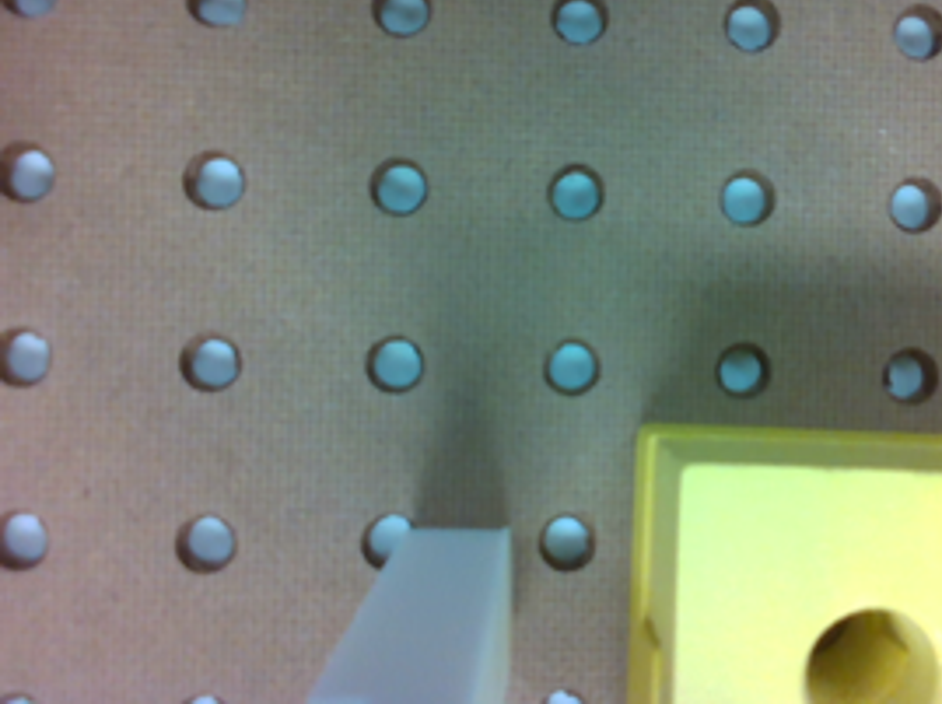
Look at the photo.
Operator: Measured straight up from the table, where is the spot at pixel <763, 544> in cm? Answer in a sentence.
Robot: Relative to the table, the height of the spot at pixel <763, 544> is 3.1 centimeters.
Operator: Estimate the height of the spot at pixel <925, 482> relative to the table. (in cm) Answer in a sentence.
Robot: Relative to the table, the height of the spot at pixel <925, 482> is 3.1 centimeters.
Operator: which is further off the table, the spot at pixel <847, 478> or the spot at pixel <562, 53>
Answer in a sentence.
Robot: The one that's higher is the spot at pixel <847, 478>.
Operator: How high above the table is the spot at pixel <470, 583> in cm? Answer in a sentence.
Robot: Measured up from the table, the spot at pixel <470, 583> is at 2.5 centimeters.
